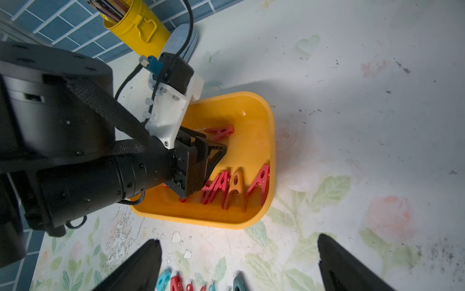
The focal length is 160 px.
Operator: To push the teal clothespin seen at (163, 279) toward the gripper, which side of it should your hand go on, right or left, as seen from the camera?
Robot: left
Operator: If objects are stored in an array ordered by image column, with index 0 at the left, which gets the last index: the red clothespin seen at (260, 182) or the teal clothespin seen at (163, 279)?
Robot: the red clothespin
